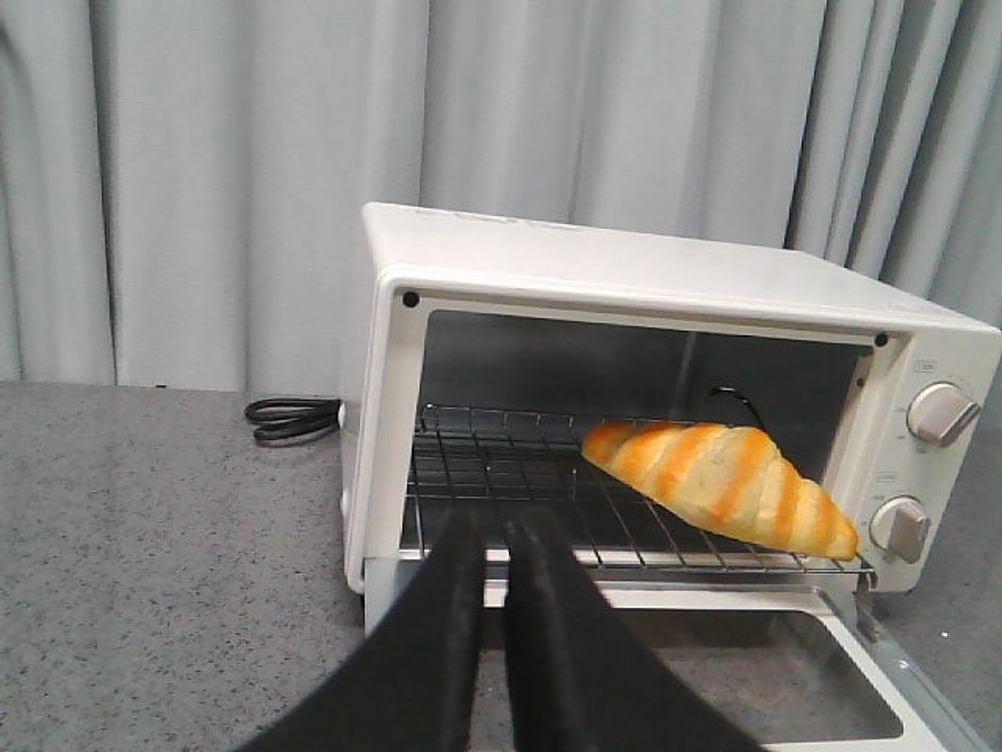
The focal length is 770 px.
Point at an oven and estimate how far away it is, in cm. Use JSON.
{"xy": [512, 336], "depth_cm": 58.3}
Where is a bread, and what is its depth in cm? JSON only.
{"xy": [725, 478], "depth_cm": 41.7}
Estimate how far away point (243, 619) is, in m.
0.422
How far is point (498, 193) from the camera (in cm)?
69.2
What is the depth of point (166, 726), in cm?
34.9
